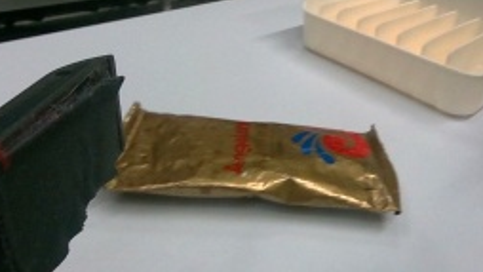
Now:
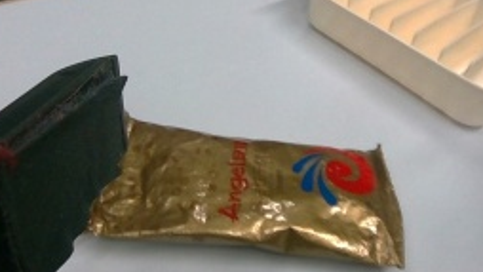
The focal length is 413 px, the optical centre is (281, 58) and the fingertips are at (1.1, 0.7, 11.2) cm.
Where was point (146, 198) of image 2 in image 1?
[156, 163]
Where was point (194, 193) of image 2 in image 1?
[201, 155]
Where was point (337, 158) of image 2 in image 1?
[333, 133]
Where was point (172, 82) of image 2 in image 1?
[177, 90]
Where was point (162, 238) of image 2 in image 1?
[171, 191]
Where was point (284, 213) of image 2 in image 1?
[284, 169]
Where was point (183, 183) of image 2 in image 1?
[191, 149]
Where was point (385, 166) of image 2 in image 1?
[379, 140]
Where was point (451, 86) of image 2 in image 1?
[435, 77]
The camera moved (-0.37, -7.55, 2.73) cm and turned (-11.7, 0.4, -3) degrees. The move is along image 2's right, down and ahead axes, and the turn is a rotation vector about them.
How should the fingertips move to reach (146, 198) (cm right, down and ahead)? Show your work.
Same point in image 1: (156, 163)
Lens distortion: small
Without the rotation = (156, 163) rotated by (11.7, -0.4, 3) degrees = (153, 70)
Shift in y = 70 - 198 = -128 px
Pixels from centre = 70 - 58 = 12 px
Depth = (focal length · move down - pixels from centre · move ahead) / shift = (413 · (-7.55) - 12 · 2.73) / (-128) = (-3118.15 - 32.76) / (-128) = -3150.91 / (-128) = 24.6 cm
Right of the camera = (x - centre x) · depth / focal length = (146 - 281) · 24.6 / 413 = -8.0 cm
Down from the camera = (y - centre y) · depth / focal length = (198 - 58) · 24.6 / 413 = 8.3 cm
Offset = (right, down, depth) - fingertips = (-8.0, 8.3, 24.6) - (1.1, 0.7, 11.2) = (-9.1, 7.6, 13.4) cm
If I closed now, would that point be between the fingertips? no
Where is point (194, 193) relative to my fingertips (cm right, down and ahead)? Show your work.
Same point in image 1: (201, 155)
Lens distortion: small
Without the rotation = (201, 155) rotated by (11.7, -0.4, 3) degrees = (197, 65)
Shift in y = 65 - 193 = -128 px
Pixels from centre = 65 - 58 = 7 px
Depth = (focal length · move down - pixels from centre · move ahead) / shift = (413 · (-7.55) - 7 · 2.73) / (-128) = (-3118.15 - 19.11) / (-128) = -3137.26 / (-128) = 24.5 cm
Right of the camera = (x - centre x) · depth / focal length = (194 - 281) · 24.5 / 413 = -5.2 cm
Down from the camera = (y - centre y) · depth / focal length = (193 - 58) · 24.5 / 413 = 8.0 cm
Offset = (right, down, depth) - fingertips = (-5.2, 8.0, 24.5) - (1.1, 0.7, 11.2) = (-6.3, 7.3, 13.3) cm
If I closed now, would that point be between the fingertips? no
